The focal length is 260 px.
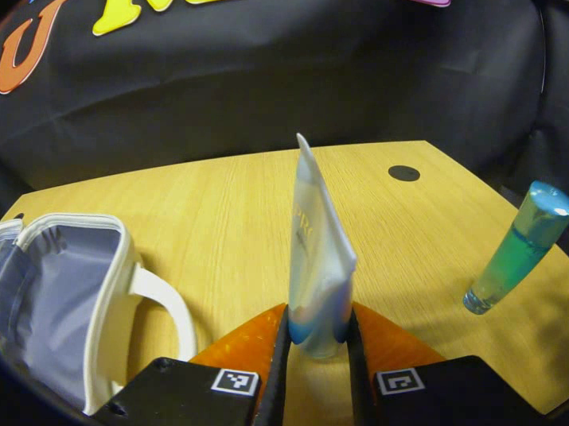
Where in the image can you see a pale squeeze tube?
(317, 252)

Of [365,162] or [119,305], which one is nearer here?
[119,305]

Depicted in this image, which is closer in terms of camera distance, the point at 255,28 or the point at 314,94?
the point at 255,28

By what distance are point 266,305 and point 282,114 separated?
36.6 cm

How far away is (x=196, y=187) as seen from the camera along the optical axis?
1.291ft

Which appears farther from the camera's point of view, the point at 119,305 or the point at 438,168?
the point at 438,168

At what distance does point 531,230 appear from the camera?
4.02 inches

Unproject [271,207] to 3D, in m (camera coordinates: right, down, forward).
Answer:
(-0.017, -0.009, 0.335)

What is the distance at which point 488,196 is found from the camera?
30.5 cm

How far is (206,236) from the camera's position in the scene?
0.298 m

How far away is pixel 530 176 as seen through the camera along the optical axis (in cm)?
40.8

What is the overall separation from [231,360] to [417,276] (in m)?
0.202

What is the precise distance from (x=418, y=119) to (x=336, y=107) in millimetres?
190

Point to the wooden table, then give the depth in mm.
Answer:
(213, 203), 352 mm

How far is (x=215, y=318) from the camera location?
0.673 feet

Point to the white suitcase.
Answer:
(56, 292)

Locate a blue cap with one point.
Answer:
(547,211)

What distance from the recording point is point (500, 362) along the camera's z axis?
4.67 inches

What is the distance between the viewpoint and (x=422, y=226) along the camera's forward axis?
0.275m

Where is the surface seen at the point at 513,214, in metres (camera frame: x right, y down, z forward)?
(0.335, 0.009, 0.264)

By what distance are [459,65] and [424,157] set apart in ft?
0.864
